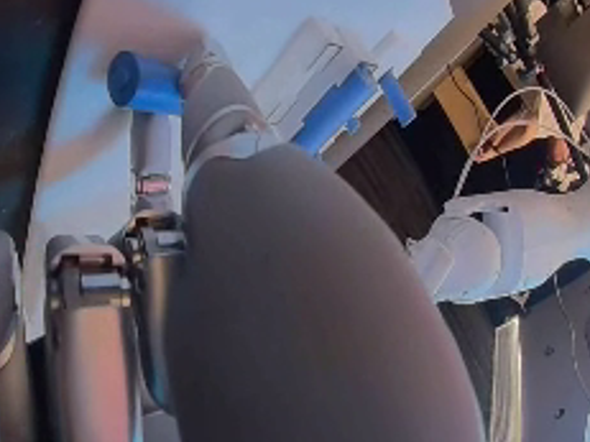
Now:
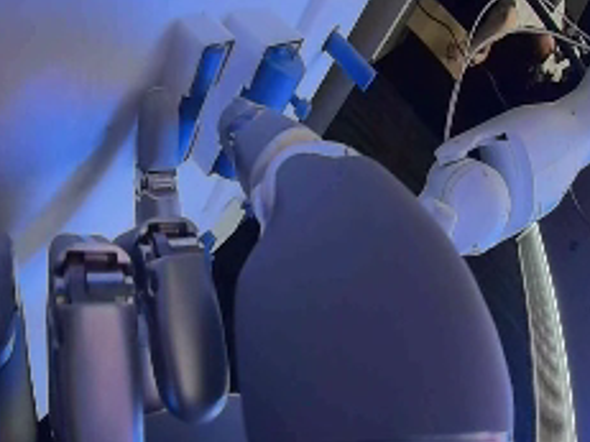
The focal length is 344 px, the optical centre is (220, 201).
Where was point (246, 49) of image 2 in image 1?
[343, 56]
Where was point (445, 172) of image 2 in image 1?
[450, 223]
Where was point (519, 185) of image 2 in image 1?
[511, 254]
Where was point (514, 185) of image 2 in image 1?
[507, 252]
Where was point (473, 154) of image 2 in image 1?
[476, 215]
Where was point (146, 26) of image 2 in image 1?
[296, 11]
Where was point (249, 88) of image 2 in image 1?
[338, 85]
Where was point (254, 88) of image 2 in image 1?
[341, 87]
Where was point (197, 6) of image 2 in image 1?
[325, 12]
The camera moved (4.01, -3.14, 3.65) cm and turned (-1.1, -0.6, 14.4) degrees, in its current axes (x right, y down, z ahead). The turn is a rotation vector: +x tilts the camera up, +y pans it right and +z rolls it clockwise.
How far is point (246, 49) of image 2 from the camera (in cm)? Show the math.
In image 1: (343, 56)
Lens distortion: too large to triangulate
Depth ≈ 13.1 cm
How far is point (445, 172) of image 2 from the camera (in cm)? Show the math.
In image 1: (450, 223)
Lens distortion: too large to triangulate
Depth ≈ 31.8 cm
